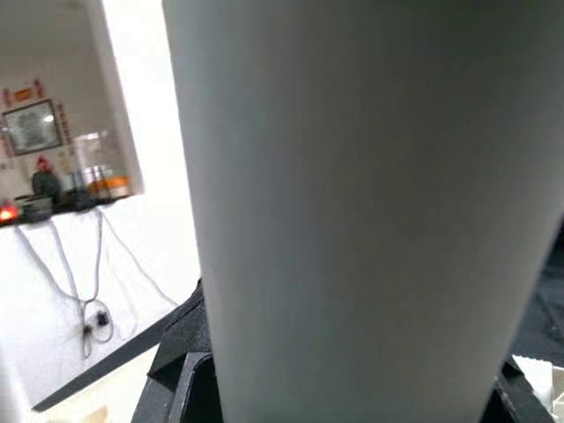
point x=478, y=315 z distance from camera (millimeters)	52
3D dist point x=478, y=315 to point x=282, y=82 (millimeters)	42
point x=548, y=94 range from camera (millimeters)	41
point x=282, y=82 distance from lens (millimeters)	42
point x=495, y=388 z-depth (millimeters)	64
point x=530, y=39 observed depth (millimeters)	38
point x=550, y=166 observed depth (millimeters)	45
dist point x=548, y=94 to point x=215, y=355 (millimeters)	63
